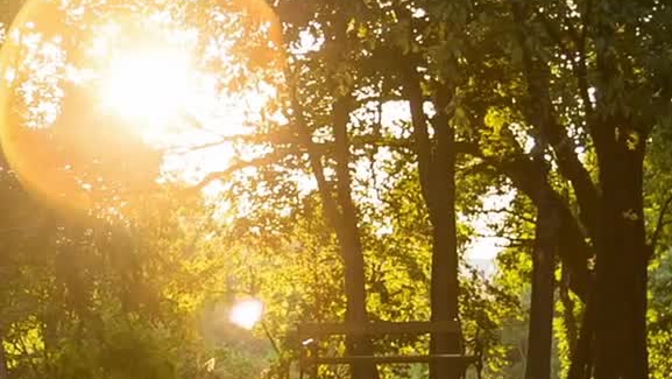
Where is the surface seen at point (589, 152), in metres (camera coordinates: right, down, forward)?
(6.50, -0.96, 38.63)

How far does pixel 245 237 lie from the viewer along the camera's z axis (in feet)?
103

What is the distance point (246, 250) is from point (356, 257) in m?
8.16

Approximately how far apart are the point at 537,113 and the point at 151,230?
14128mm

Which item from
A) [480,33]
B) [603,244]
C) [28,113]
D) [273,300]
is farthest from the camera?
[273,300]

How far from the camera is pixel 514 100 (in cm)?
1926

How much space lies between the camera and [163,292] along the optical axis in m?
31.6

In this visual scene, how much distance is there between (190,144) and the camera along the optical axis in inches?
1146

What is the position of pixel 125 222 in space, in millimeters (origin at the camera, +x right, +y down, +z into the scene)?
(-4147, 644, 28828)

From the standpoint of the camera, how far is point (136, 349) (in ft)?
86.1

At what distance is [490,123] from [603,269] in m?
4.80

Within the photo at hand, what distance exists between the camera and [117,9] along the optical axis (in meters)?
23.8

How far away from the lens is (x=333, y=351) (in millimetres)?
37197

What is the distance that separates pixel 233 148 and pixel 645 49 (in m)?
14.6

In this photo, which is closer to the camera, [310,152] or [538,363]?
[538,363]

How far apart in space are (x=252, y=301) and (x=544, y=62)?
2406cm

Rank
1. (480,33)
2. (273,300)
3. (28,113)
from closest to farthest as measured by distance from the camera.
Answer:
(480,33)
(28,113)
(273,300)

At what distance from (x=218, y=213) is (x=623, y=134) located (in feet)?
40.2

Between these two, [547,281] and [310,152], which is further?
[310,152]

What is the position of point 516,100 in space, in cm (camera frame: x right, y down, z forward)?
(225, -111, 1875)

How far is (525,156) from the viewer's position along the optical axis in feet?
92.8

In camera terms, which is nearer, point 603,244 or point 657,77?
point 657,77

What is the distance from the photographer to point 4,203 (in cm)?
2706
